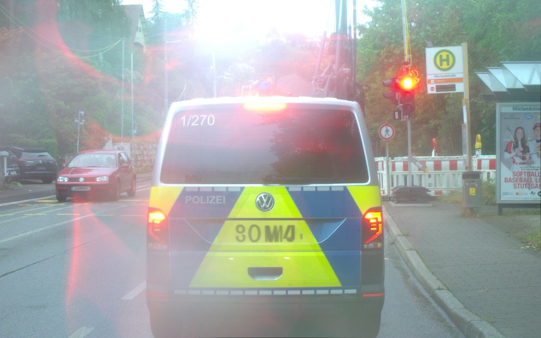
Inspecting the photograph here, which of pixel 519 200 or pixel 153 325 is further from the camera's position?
pixel 519 200

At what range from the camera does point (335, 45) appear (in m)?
57.6

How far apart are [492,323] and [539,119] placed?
38.9ft

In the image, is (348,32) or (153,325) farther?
(348,32)

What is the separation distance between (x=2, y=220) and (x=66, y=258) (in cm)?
637

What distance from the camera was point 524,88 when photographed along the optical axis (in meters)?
15.9

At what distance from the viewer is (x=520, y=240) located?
573 inches

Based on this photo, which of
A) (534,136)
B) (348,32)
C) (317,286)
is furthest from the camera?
(348,32)

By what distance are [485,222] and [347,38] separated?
40153 millimetres

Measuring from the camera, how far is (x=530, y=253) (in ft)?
43.0

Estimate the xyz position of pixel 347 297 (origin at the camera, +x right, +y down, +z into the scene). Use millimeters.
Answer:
(573, 954, 7014)

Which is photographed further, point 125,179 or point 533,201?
point 125,179

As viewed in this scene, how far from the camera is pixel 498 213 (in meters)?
20.0

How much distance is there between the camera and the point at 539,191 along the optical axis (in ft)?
62.2

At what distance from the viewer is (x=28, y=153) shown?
36370 millimetres

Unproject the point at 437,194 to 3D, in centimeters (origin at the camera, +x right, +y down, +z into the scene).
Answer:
(418, 70, 2395)

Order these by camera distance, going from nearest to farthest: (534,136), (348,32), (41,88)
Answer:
(534,136)
(41,88)
(348,32)

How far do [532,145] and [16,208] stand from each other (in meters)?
12.3

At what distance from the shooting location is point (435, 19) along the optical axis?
34.2m

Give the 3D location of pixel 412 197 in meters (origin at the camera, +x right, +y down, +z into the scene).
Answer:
(3.58, 0.78, 24.12)

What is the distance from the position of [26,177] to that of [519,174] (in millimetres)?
22391

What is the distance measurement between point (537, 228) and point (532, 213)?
10.2ft

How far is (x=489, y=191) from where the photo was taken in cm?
2286
